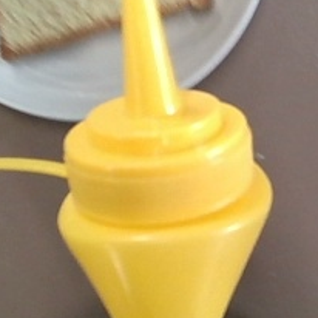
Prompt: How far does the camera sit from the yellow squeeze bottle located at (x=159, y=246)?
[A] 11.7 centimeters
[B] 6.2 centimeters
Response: A

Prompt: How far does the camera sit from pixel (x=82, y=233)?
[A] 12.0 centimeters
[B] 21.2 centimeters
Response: A

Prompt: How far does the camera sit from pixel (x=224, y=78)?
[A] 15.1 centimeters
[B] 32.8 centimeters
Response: B

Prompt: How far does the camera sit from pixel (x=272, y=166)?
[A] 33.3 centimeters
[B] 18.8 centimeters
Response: A

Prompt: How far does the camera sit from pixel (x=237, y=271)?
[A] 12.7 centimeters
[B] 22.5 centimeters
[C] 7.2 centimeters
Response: A

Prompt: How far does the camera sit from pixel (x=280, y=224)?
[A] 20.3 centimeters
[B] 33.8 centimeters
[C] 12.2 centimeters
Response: B

